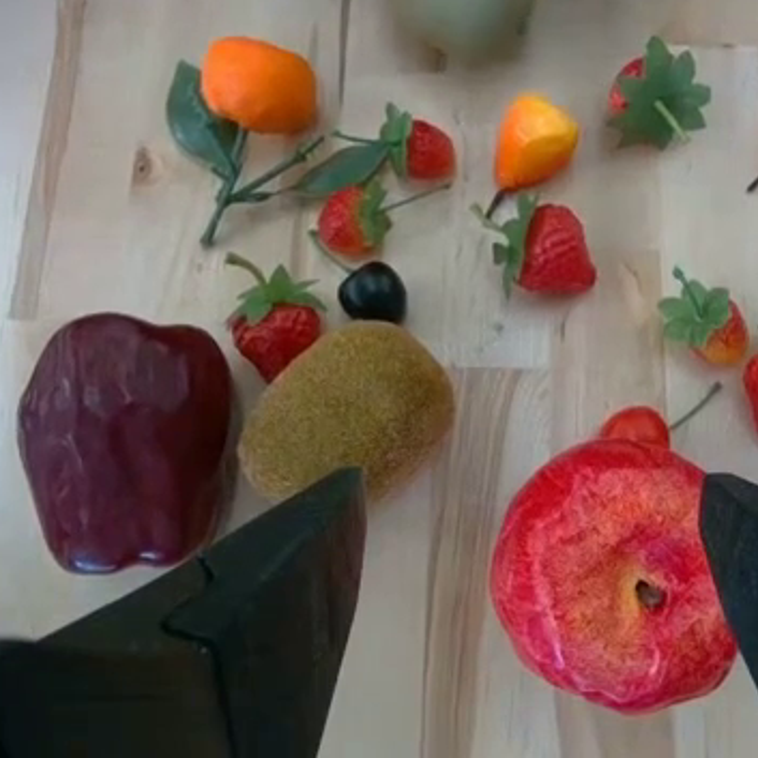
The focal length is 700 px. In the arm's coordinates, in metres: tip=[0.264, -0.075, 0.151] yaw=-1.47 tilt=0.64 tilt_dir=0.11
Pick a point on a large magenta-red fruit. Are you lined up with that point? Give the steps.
Large magenta-red fruit: at (613, 565)
Spot straight below the gripper: (512, 539)
Offset right in the image ≈ 0.026 m
Offset up in the image ≈ -0.008 m
Image right, in the arm's axes = (cos(yaw), sin(yaw)) = (cos(-1.47), sin(-1.47)) = (0.101, -0.995)
Image up, in the arm's axes = (-sin(yaw), cos(yaw)) = (0.995, 0.101)
Move = offset right · image right + offset up · image up = 0.026 · (0.101, -0.995) + (-0.008) · (0.995, 0.101) = (-0.005, -0.027) m
New position = tip + move = (0.264, -0.075) + (-0.005, -0.027) = (0.259, -0.102) m
Length of the move = √((-0.005)² + (-0.027)²) = 0.027 m
Lined up (within 0.02 m)? 0.027 ≥ 0.02, so no
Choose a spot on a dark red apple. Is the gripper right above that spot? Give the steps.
Dark red apple: at (123, 436)
Spot straight below the gripper: (512, 539)
Offset right in the image ≈ -0.116 m
Offset up in the image ≈ 0.030 m
Image right, in the arm's axes = (cos(yaw), sin(yaw)) = (cos(-1.47), sin(-1.47)) = (0.101, -0.995)
Image up, in the arm's axes = (-sin(yaw), cos(yaw)) = (0.995, 0.101)
Move = offset right · image right + offset up · image up = -0.116 · (0.101, -0.995) + 0.030 · (0.995, 0.101) = (0.018, 0.118) m
New position = tip + move = (0.264, -0.075) + (0.018, 0.118) = (0.282, 0.043) m
Length of the move = √(0.018² + 0.118²) = 0.119 m
Lined up (within 0.02 m)? 0.119 ≥ 0.02, so no
